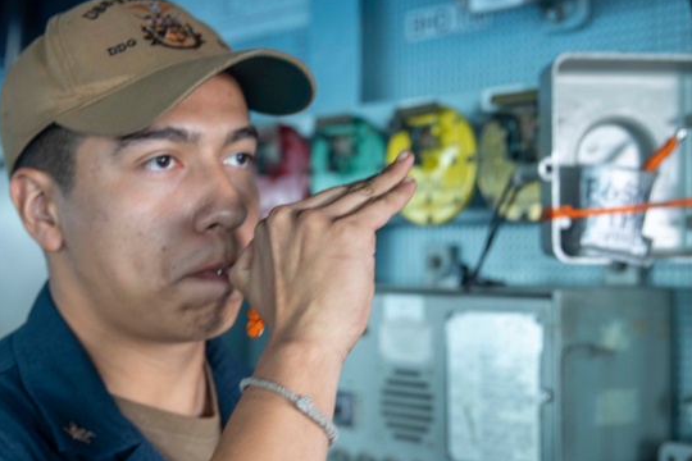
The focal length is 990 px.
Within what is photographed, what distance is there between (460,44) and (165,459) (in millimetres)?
1391

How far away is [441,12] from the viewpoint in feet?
7.65

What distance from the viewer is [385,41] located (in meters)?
2.47

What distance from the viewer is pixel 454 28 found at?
2298mm

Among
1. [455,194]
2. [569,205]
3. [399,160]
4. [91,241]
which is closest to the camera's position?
[399,160]

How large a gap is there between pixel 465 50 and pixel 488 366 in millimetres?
823

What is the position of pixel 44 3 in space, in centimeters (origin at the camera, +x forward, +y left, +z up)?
(352, 109, 82)

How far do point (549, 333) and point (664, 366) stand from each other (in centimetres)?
33

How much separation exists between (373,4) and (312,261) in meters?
1.68

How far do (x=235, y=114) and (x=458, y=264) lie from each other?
1123mm

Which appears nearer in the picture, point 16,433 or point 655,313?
point 16,433

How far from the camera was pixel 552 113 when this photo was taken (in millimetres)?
1605

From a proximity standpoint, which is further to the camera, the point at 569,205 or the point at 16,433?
the point at 569,205

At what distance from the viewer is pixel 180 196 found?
114cm

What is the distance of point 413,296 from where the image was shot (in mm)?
1911

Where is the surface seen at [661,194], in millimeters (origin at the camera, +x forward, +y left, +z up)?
(1718, -537, 62)

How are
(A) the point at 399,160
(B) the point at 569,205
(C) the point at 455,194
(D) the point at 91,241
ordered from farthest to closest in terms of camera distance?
(C) the point at 455,194, (B) the point at 569,205, (D) the point at 91,241, (A) the point at 399,160

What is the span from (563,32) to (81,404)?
1.36 meters

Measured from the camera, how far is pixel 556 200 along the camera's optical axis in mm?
1606

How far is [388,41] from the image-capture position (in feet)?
8.06

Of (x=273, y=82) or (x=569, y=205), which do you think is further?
(x=569, y=205)

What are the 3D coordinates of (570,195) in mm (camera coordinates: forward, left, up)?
(1643, -367, 57)

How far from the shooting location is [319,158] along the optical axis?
229 cm
